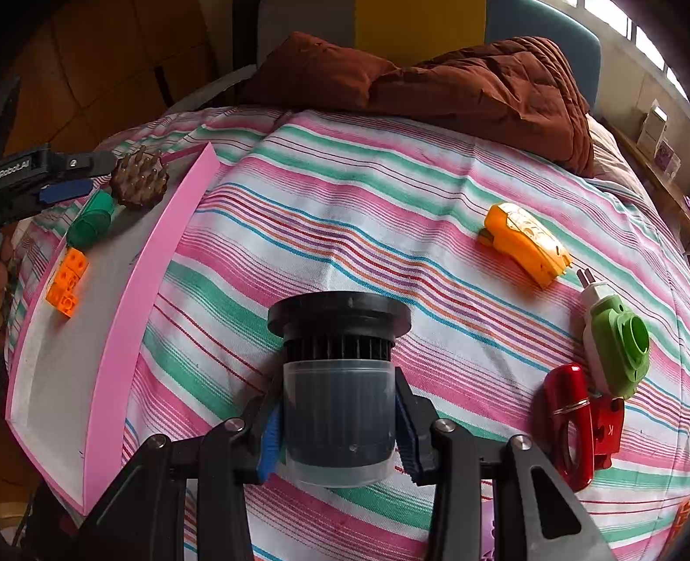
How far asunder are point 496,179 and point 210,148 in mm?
261

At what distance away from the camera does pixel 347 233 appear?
0.169 m

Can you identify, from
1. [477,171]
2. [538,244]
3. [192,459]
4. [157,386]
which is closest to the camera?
[192,459]

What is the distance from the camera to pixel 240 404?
114 mm

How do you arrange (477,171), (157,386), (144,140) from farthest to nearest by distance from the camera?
1. (144,140)
2. (477,171)
3. (157,386)

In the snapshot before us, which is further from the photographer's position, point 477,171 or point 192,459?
point 477,171

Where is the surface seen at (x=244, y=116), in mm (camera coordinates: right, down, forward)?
(-137, -233, 307)

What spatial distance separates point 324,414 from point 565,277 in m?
0.194

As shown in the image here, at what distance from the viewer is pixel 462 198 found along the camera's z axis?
0.623ft

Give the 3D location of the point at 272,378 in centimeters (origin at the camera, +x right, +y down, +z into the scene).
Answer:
(-3.5, 4.7, 12.1)

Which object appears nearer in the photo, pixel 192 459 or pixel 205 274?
pixel 192 459

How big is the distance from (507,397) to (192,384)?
166mm

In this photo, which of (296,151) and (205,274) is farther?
(296,151)

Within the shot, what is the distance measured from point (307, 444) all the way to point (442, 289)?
11.2cm

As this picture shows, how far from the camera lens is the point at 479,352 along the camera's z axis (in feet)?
0.417

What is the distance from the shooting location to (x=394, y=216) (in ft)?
0.588

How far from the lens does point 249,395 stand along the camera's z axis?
116 millimetres

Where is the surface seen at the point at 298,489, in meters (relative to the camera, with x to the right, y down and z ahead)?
(-0.020, 0.092, 0.091)

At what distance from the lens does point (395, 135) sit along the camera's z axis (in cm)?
24.5

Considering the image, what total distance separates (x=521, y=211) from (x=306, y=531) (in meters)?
0.225

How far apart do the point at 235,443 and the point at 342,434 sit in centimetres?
3.3

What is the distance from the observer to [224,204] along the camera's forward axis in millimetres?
181

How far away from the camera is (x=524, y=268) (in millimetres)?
154
